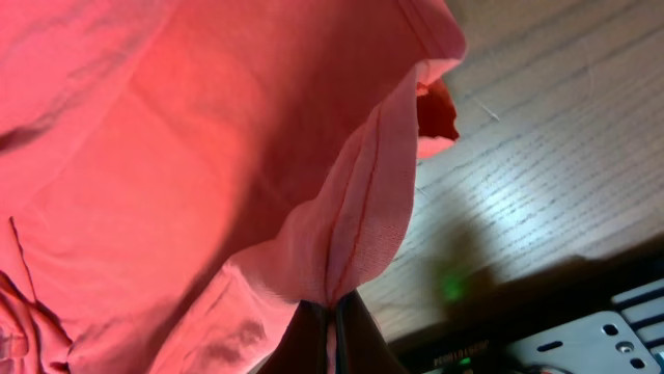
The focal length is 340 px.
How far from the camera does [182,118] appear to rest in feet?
0.72

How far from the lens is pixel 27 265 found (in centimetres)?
32.0

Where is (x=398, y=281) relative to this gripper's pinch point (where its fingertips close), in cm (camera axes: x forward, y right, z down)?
(15.7, 5.3, 3.7)

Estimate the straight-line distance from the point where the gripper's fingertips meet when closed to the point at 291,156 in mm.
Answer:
138

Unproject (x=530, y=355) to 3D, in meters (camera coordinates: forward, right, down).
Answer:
(0.222, 0.134, 0.113)

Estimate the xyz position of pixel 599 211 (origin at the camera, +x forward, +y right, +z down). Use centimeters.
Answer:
(20.0, 16.2, 1.6)

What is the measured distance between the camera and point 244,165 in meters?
0.23

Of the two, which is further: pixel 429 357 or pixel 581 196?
pixel 429 357

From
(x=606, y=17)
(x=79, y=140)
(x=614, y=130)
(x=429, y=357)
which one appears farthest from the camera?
(x=429, y=357)

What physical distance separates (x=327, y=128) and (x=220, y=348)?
0.21m

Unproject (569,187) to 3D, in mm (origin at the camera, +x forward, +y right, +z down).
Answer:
(196, 141, 1)

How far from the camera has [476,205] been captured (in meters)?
0.21

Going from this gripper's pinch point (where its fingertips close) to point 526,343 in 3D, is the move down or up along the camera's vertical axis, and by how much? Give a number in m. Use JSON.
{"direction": "down", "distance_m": 0.069}

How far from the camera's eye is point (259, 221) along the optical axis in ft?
0.82

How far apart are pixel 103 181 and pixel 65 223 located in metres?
0.07

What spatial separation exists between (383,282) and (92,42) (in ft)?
0.83

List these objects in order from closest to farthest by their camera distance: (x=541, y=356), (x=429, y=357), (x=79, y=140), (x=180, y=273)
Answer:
(x=541, y=356) < (x=79, y=140) < (x=429, y=357) < (x=180, y=273)

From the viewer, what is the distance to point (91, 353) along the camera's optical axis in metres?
0.36

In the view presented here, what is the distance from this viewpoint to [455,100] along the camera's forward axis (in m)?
0.18

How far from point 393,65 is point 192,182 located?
159 millimetres

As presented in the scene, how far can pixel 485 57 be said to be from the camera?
17.3cm

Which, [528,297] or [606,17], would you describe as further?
[528,297]

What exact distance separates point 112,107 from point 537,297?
1.056 feet

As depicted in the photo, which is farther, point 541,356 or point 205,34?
point 541,356

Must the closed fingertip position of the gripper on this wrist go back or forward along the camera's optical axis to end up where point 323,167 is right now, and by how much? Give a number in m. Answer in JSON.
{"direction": "forward", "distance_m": 0.124}

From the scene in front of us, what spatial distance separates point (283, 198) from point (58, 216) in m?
0.20

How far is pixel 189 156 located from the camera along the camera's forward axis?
0.23 metres
